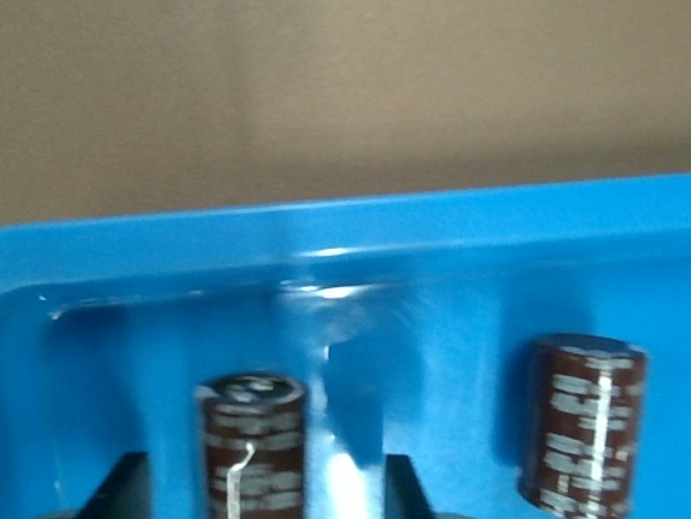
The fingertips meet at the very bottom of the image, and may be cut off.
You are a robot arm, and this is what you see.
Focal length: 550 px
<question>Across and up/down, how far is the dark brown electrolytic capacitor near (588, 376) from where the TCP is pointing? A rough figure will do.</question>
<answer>Move 0.08 meters to the right and 0.04 meters up.</answer>
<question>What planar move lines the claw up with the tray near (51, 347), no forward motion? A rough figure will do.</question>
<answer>Jog 0.06 meters to the left and 0.05 meters up.</answer>
